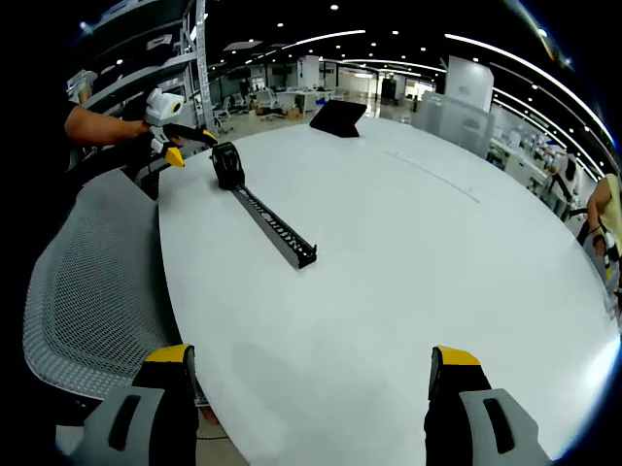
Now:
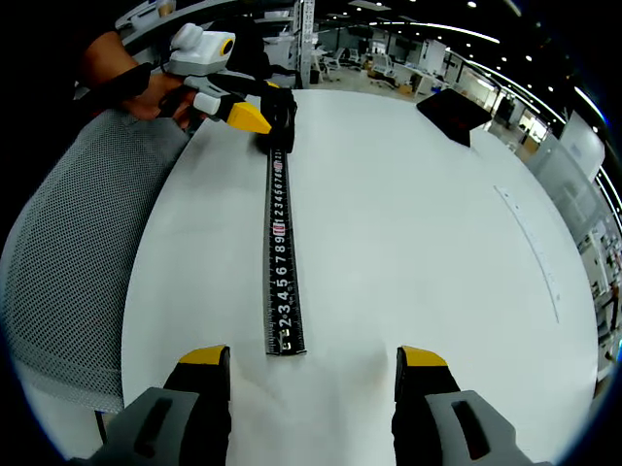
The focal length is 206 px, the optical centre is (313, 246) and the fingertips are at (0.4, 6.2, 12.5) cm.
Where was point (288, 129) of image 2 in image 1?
[239, 171]
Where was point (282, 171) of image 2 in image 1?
[249, 195]
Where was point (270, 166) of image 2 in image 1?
[238, 195]
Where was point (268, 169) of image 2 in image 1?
[238, 197]
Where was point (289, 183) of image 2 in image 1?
[260, 203]
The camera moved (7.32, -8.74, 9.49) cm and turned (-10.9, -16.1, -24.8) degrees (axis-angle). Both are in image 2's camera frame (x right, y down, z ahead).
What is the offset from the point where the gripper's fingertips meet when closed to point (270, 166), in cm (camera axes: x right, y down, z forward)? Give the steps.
Same point in image 1: (238, 195)
Lens distortion: small
With the camera's turn undone = (238, 195) rotated by (10.9, 16.1, 24.8) degrees = (331, 139)
Disparity in x = 331 - 270 = 61 px
Pixels from centre = 331 - 313 = 18 px
Depth = (focal length · move right - pixels from centre · move ahead) / disparity = (206 · 7.32 - 18 · 9.49) / 61 = (1507.92 - 170.82) / 61 = 1337.1 / 61 = 21.9 cm
Right of the camera ≈ -4.9 cm
Down from the camera ≈ -9.2 cm
From the fingertips = (right, down, depth) - fingertips = (-4.9, -9.2, 21.9) - (0.4, 6.2, 12.5) = (-5.3, -15.4, 9.4) cm
If I closed now, would that point be between the fingertips? no
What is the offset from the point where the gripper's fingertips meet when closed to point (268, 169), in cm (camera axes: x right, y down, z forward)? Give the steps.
Same point in image 1: (238, 197)
Lens distortion: small
With the camera's turn undone = (238, 197) rotated by (10.9, 16.1, 24.8) degrees = (330, 141)
Disparity in x = 330 - 268 = 62 px
Pixels from centre = 330 - 313 = 17 px
Depth = (focal length · move right - pixels from centre · move ahead) / disparity = (206 · 7.32 - 17 · 9.49) / 62 = (1507.92 - 161.33) / 62 = 1346.59 / 62 = 21.7 cm
Right of the camera ≈ -5.0 cm
Down from the camera ≈ -8.8 cm
From the fingertips = (right, down, depth) - fingertips = (-5.0, -8.8, 21.7) - (0.4, 6.2, 12.5) = (-5.4, -15.0, 9.2) cm
If I closed now, would that point be between the fingertips? no
